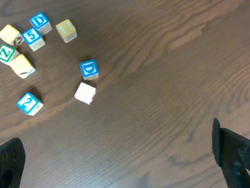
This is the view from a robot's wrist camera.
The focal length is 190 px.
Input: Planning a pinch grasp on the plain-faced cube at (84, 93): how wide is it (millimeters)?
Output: 33 mm
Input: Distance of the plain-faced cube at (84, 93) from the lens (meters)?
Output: 0.356 m
